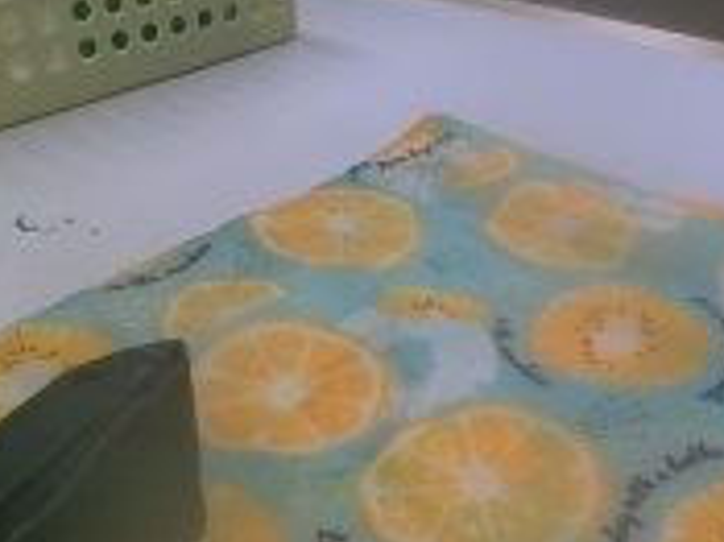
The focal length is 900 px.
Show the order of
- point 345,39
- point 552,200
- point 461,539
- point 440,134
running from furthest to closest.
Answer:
point 345,39 → point 440,134 → point 552,200 → point 461,539

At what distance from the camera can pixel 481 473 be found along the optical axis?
191 mm

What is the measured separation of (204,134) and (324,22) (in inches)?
6.18

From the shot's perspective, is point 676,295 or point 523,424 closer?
point 523,424

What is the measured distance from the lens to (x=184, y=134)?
37.3 centimetres

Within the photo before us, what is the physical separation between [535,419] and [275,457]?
0.059 m

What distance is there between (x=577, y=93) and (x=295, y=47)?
0.149 m

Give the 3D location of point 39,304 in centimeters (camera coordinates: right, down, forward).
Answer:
(-8.7, 1.0, 26.8)

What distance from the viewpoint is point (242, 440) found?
206 mm

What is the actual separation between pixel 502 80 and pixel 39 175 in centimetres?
19.5

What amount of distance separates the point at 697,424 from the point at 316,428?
0.287ft

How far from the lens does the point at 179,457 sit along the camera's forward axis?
0.295ft

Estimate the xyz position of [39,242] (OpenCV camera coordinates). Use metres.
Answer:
(-0.097, -0.008, 0.300)

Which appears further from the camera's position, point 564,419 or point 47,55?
point 47,55

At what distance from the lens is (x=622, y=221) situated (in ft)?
0.914

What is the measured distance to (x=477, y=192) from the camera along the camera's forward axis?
0.989 feet

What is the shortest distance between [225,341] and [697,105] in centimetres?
23.9

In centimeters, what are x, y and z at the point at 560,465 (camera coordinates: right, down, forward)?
(4.3, 4.2, 19.1)

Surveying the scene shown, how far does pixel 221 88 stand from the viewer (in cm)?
41.6

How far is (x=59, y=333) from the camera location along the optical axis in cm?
24.2

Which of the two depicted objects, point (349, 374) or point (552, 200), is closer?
point (349, 374)

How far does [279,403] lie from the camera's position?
0.217 meters

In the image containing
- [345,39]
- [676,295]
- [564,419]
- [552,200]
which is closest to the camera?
[564,419]
